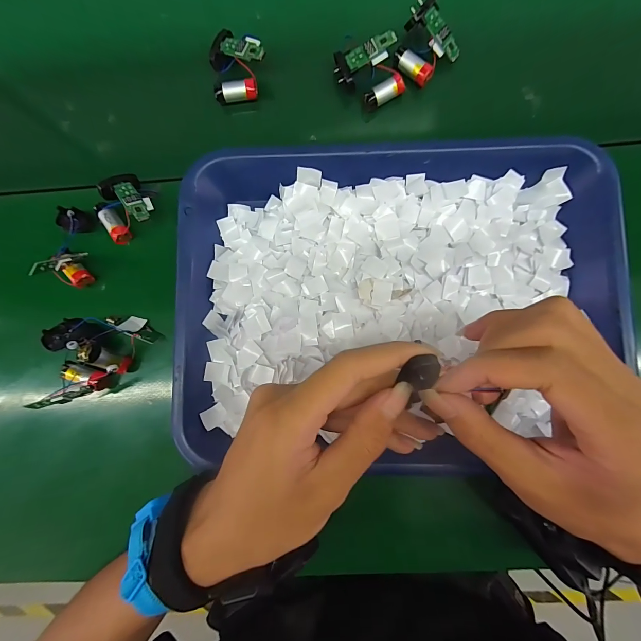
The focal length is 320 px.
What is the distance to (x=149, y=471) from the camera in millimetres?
268

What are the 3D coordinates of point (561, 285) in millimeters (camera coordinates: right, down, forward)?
(195, -29, 260)

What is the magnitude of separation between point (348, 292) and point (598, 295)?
0.19 metres

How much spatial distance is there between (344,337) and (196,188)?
0.17 meters

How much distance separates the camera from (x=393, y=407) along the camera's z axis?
0.15 meters

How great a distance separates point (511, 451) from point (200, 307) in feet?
0.74

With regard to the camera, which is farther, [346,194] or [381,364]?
[346,194]

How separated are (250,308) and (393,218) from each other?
5.49 inches

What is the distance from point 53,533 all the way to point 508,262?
0.44 metres

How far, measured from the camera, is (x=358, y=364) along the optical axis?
14.5cm

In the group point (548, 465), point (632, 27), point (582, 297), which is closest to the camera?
point (548, 465)

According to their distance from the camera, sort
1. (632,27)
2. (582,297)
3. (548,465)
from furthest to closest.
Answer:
(632,27) > (582,297) > (548,465)

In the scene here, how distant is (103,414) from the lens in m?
0.28

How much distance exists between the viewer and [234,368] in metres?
0.26

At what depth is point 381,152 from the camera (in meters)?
0.25

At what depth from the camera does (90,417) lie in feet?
0.91

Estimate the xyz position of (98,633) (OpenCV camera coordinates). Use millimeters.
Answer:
(-136, 191, 196)

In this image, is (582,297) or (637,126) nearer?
(582,297)

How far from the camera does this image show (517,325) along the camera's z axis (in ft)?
0.49

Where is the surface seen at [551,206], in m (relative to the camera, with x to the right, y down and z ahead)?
(0.190, -0.094, 0.263)

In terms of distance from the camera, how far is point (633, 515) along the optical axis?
0.14 metres

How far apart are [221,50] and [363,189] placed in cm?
17.6
